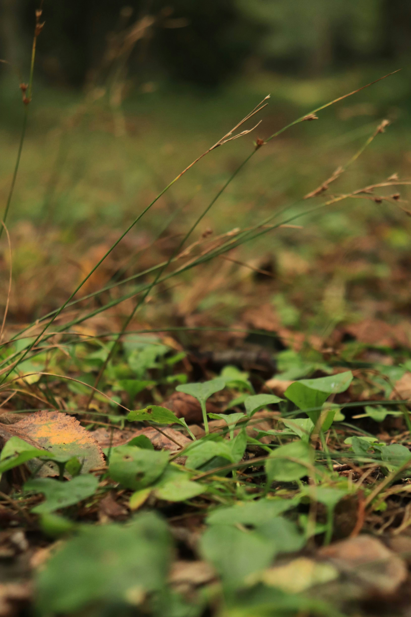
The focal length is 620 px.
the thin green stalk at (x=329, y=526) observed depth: 21.6 centimetres
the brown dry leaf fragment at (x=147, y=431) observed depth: 30.0 centimetres
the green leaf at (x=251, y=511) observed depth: 21.5 centimetres
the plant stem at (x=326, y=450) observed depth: 25.9 centimetres
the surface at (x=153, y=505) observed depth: 23.5 centimetres
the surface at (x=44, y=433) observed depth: 26.8 centimetres
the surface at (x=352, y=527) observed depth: 22.7 centimetres
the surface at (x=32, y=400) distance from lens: 33.1 centimetres
